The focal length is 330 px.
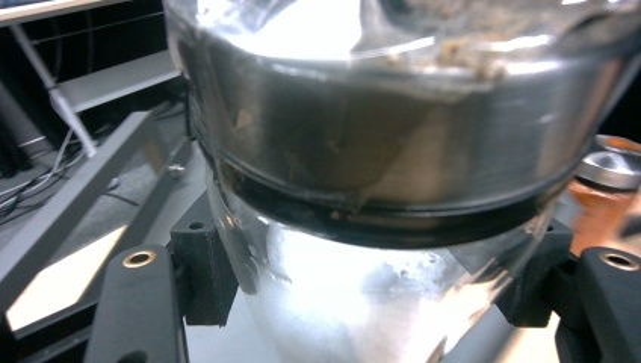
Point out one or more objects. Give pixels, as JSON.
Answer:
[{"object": "jar", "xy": [378, 152]}]

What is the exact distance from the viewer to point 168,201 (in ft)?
1.335

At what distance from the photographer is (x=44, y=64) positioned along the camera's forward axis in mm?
1505

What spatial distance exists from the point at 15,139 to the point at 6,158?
0.327 ft

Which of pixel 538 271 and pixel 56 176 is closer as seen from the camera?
pixel 538 271

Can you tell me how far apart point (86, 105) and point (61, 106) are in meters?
0.105

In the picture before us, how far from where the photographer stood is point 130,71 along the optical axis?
163.8 centimetres

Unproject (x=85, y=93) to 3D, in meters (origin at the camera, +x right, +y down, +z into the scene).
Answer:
(-1.076, -0.406, 1.488)

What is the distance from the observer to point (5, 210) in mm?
1416

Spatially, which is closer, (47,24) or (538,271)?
(538,271)

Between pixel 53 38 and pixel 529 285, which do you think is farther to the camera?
pixel 53 38

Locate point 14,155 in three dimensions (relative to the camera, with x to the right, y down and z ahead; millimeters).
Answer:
(-1451, -127, 1543)

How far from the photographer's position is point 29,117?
152.4 centimetres

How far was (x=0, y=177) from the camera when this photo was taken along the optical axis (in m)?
1.565

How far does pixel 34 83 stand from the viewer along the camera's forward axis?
1475 millimetres

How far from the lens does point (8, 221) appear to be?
4.499 feet

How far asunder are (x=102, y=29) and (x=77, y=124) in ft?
1.656

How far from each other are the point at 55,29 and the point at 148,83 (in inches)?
17.83
